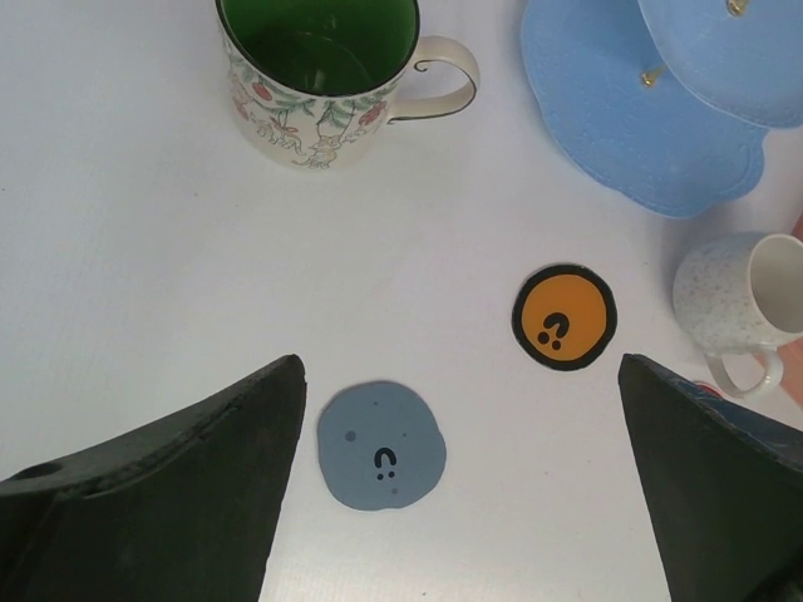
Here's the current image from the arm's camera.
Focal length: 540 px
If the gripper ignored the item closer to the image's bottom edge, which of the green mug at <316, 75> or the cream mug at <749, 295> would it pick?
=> the green mug
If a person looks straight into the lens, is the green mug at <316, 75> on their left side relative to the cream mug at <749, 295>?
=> no
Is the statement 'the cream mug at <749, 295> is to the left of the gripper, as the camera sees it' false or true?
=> false
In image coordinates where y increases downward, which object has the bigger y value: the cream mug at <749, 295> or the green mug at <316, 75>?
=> the cream mug
